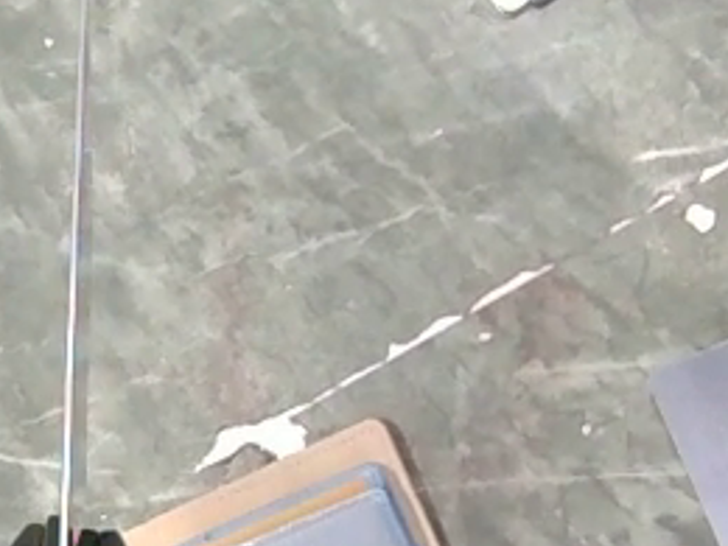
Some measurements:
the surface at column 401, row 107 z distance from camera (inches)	14.3
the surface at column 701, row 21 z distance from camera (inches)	13.5
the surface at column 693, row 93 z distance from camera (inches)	13.4
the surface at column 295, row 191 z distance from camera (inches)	14.5
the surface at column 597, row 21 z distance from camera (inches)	13.8
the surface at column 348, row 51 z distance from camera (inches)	14.6
